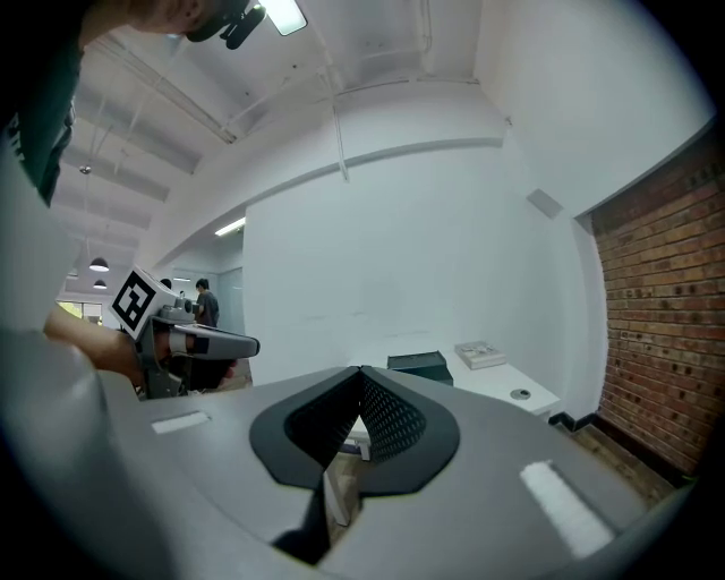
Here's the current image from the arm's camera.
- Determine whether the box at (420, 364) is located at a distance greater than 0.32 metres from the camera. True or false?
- True.
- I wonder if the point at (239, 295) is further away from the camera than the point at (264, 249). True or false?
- True.
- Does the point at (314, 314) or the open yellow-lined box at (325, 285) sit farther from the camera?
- Open yellow-lined box not visible.
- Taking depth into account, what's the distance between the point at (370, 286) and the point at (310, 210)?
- 0.715 metres.
